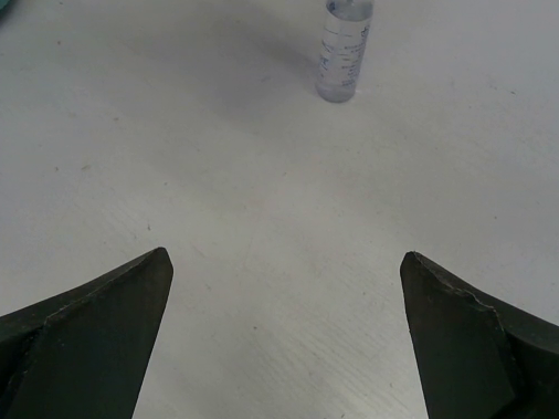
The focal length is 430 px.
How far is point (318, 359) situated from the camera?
0.25 m

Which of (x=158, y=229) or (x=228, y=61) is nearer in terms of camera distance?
(x=158, y=229)

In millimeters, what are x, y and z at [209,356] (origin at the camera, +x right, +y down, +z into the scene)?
(-41, 86, 253)

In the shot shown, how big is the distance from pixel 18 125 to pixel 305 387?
0.27 meters

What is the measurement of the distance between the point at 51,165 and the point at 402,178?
0.817 feet

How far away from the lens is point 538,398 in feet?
0.21

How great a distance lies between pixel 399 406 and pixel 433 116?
0.22m

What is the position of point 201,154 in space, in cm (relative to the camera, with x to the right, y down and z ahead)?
(-5.6, -4.0, 31.7)

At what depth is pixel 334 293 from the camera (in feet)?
0.90

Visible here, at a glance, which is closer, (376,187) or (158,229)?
(158,229)

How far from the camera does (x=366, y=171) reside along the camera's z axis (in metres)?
0.32

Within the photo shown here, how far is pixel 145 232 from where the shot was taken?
0.29 metres

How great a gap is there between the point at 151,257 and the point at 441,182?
9.45 inches

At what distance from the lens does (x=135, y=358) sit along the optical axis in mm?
121

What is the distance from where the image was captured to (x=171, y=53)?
1.180 ft

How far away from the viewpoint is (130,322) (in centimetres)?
11.8

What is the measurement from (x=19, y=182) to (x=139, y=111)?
96 millimetres

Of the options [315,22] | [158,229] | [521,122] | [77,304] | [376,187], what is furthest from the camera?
[315,22]

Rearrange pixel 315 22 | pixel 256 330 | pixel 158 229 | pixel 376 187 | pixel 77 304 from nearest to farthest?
pixel 77 304
pixel 256 330
pixel 158 229
pixel 376 187
pixel 315 22

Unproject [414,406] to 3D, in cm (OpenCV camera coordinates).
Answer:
(7.8, 11.4, 24.4)

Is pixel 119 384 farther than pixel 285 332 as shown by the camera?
No

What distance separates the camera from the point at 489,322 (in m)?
0.08

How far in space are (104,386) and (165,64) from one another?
0.985 feet
